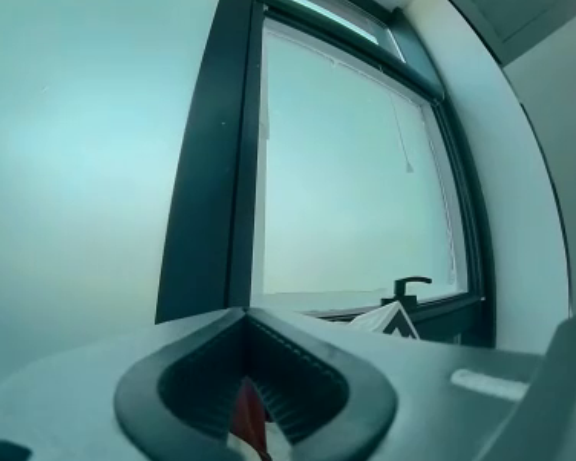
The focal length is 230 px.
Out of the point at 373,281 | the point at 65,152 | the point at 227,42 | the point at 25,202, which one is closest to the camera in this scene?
the point at 25,202

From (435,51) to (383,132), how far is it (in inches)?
24.87

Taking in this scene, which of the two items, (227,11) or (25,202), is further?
(227,11)

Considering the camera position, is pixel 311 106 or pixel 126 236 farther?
pixel 311 106

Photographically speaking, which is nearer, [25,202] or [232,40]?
[25,202]

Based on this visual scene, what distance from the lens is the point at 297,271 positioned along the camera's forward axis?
46.4 cm

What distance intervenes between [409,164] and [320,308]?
579mm

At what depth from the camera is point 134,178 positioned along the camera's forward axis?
298 mm

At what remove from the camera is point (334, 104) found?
0.635 m

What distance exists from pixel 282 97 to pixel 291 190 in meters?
0.264

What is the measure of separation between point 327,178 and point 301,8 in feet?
1.679

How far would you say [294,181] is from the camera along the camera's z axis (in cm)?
50.6

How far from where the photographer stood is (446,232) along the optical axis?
0.781 metres

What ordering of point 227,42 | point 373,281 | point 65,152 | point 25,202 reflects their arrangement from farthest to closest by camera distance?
1. point 373,281
2. point 227,42
3. point 65,152
4. point 25,202

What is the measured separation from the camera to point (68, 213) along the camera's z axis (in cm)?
24.4

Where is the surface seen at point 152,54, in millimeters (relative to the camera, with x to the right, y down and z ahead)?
(-263, -358, 335)

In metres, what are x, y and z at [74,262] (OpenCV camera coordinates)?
(-0.292, 0.056, 0.241)

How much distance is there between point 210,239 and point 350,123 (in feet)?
1.860

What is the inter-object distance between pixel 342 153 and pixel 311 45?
366 mm

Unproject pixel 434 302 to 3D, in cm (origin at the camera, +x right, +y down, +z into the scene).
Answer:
(38.6, 19.3, 58.4)

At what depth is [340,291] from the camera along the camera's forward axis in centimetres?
50.3

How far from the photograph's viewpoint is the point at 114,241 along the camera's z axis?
0.274m

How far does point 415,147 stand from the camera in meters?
0.804
